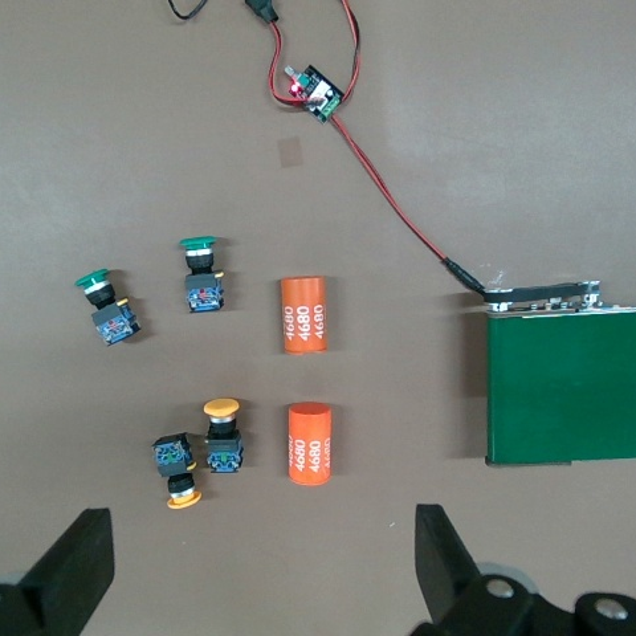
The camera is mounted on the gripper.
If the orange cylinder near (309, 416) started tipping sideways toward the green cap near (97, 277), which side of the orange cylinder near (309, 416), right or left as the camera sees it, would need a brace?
left
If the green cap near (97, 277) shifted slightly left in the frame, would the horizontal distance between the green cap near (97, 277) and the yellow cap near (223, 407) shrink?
no
